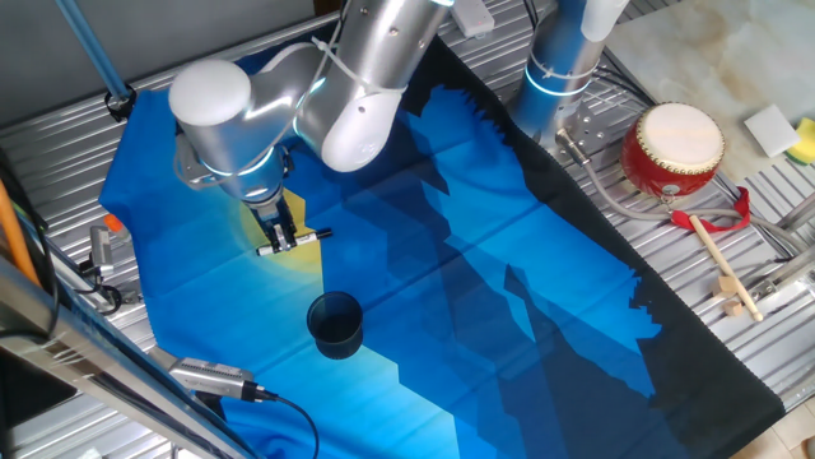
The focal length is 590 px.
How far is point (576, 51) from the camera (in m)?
0.989
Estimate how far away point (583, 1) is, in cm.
89.2
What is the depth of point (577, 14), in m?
0.923
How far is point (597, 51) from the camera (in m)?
1.008
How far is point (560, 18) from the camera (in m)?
0.958
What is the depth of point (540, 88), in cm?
108.9
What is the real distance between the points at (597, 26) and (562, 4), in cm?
6.6
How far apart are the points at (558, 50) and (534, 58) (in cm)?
6.7
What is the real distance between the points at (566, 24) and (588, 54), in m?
0.074
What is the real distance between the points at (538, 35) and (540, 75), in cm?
7.3
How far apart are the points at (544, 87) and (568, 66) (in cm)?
6.9
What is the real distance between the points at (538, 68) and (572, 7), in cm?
15.5
